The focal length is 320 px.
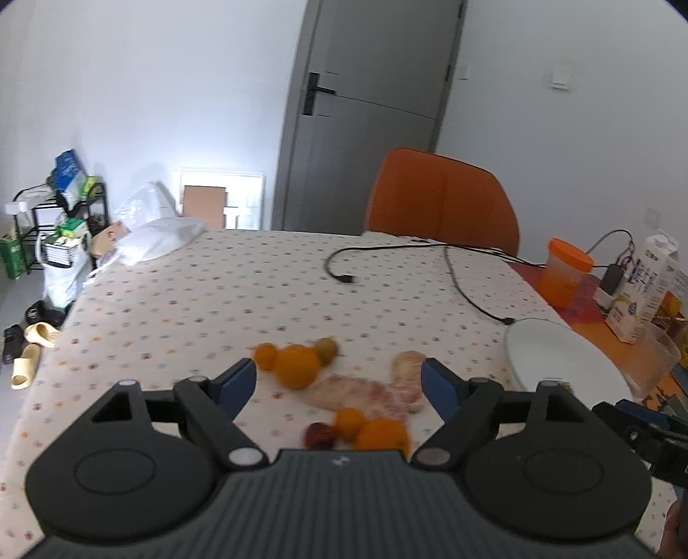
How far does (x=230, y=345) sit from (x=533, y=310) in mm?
469

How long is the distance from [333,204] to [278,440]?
5.518 ft

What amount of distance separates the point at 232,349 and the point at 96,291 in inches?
8.08

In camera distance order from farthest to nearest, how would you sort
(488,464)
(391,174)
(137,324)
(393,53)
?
(393,53) > (391,174) > (137,324) > (488,464)

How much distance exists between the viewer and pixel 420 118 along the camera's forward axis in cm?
161.9

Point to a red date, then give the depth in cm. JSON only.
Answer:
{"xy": [319, 435], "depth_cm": 21.4}

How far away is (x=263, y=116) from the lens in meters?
1.457

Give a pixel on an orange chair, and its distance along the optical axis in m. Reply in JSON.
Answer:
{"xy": [443, 202], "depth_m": 0.839}

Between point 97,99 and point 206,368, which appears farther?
point 97,99

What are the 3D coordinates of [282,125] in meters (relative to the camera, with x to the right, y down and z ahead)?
(-0.309, -0.847, 1.505)

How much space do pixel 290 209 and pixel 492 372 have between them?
1.591 m

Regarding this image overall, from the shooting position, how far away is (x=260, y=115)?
1.448 meters

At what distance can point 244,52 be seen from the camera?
1.237 m

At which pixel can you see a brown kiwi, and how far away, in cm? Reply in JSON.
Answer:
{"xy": [326, 348], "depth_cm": 29.2}

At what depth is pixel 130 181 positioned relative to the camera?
142.9 cm

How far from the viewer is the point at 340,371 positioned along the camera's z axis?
297 mm

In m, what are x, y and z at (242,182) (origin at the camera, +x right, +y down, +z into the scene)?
(-0.531, -0.562, 1.598)

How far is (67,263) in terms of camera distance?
44.09 inches

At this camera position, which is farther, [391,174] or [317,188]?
[317,188]

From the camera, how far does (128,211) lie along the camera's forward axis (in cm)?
130.8

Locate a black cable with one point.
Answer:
[452,267]
